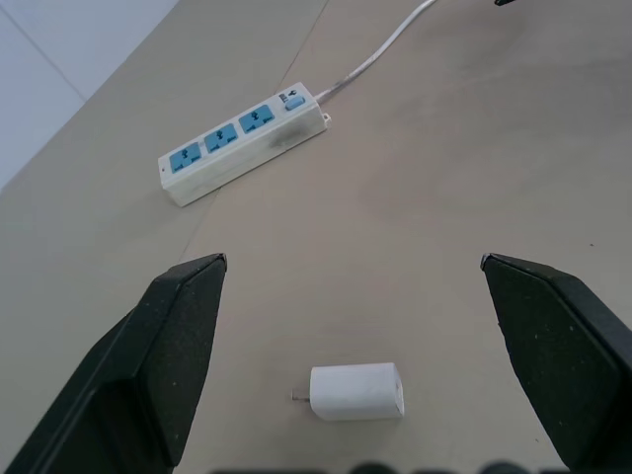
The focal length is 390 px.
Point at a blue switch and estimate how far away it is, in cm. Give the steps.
Pixel: (188, 155)
Opposite edges: (171, 164), (200, 150)
Apparent size = √((200 - 171)² + (164 - 150)²) = 32 px
Actual size ≈ 3.2 cm
Distance = focal length · actual size / apparent size = 390 · 3.2 / 32 = 39.0 cm
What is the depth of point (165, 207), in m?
0.392
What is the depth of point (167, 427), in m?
0.066
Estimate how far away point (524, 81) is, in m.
0.324
